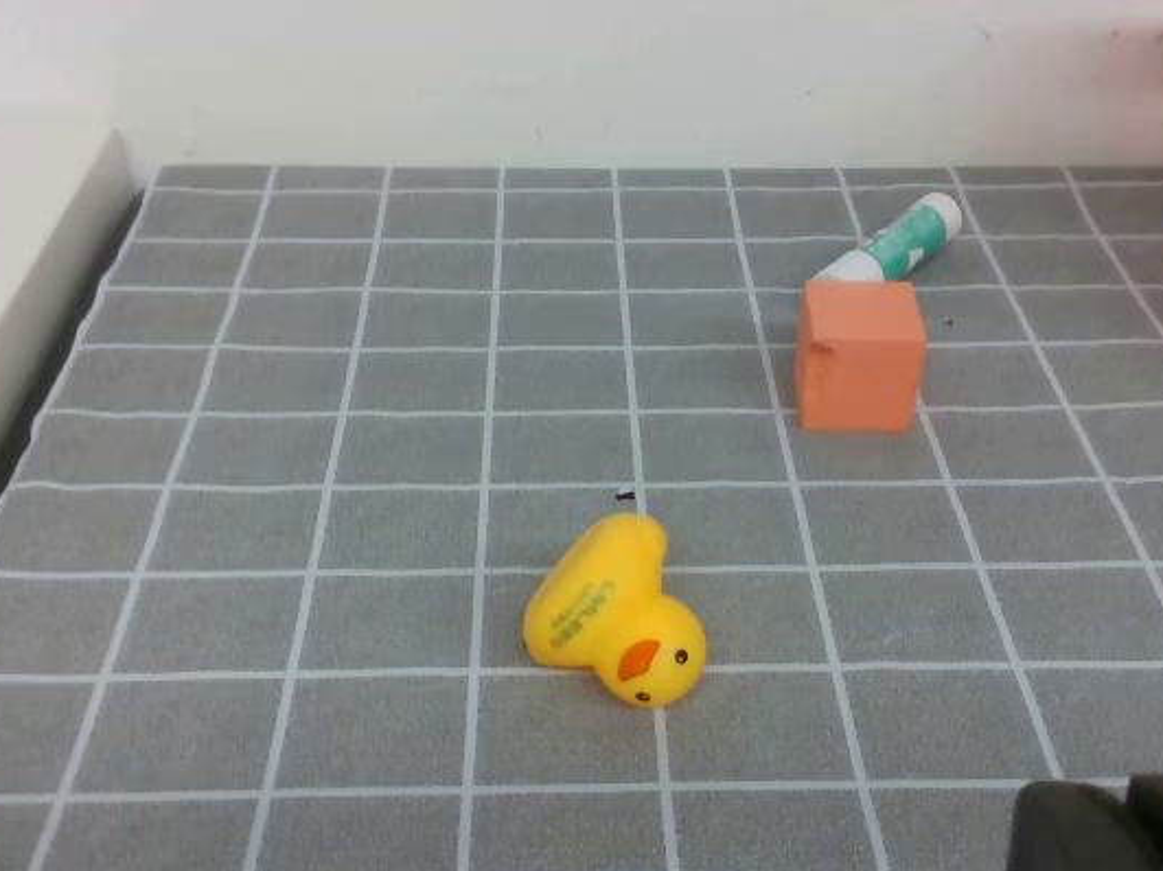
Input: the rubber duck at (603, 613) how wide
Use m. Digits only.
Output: 0.04
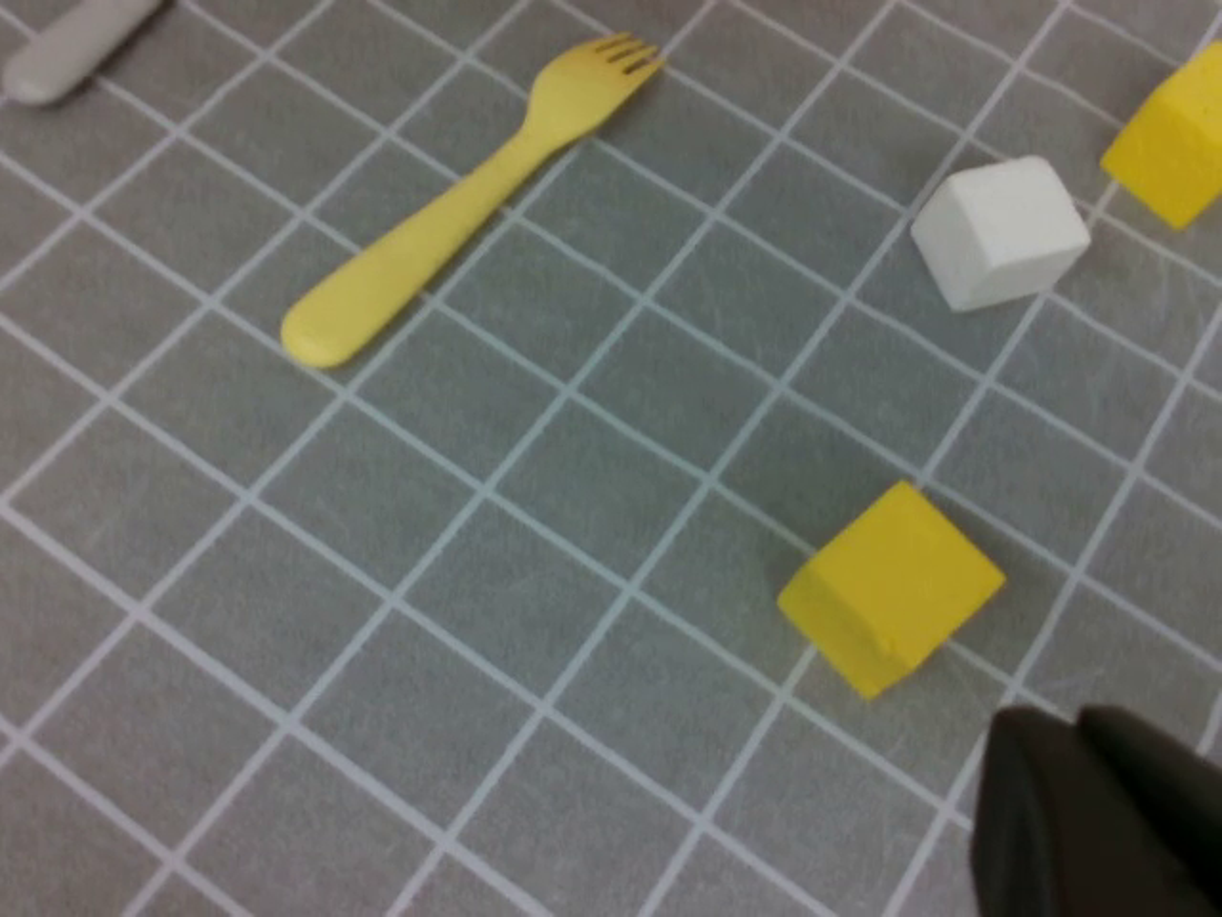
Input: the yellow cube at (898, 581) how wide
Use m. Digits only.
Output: 0.05
